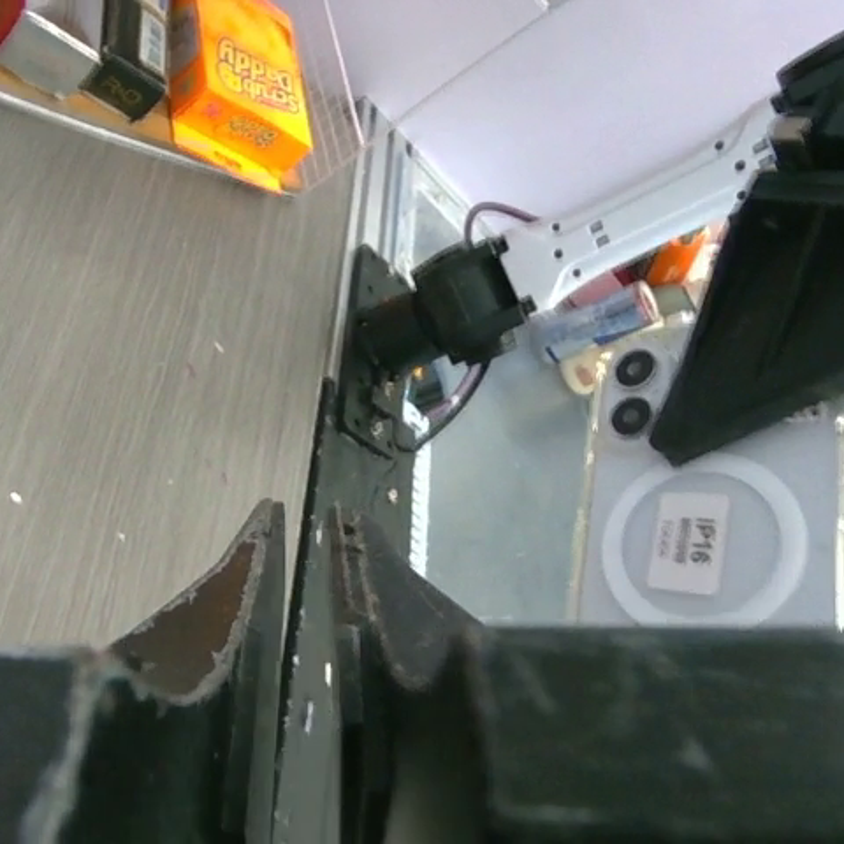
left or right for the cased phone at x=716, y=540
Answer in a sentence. The side of the gripper that the cased phone at x=716, y=540 is on is the right.
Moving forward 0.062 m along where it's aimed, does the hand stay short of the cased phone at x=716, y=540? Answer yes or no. no
